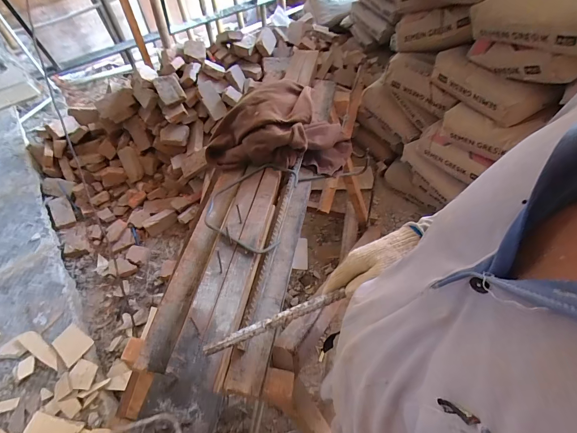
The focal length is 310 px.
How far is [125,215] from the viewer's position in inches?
60.81

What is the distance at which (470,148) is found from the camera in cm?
109.0

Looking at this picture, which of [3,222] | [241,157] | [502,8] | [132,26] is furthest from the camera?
[132,26]

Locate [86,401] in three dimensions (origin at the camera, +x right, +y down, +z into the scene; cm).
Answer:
(-71.2, 65.1, 106.6)

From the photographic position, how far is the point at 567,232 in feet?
0.546

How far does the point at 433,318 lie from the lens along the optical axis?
228 mm

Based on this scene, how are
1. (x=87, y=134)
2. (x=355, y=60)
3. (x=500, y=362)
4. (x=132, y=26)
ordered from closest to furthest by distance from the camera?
(x=500, y=362)
(x=87, y=134)
(x=355, y=60)
(x=132, y=26)

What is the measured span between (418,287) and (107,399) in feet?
4.146

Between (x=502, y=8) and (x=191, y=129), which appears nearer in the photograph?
(x=502, y=8)

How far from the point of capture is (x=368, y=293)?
0.367 metres

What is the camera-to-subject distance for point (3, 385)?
1.086 meters

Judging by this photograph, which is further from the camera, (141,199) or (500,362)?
(141,199)

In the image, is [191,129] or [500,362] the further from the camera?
[191,129]

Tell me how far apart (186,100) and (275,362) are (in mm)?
1296

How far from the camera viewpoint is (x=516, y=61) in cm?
88.8

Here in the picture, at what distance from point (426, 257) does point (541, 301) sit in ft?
0.376

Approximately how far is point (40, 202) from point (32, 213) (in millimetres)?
72

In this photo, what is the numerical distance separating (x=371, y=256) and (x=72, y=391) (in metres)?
1.231

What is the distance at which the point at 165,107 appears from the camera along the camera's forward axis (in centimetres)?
144.1

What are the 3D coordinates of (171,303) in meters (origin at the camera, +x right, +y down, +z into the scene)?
(-0.199, 0.147, 0.514)

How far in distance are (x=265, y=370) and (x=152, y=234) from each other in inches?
49.63

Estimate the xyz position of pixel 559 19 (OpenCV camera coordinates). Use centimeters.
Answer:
(64.3, -46.8, 73.0)

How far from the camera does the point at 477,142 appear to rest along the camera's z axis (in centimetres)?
105.6
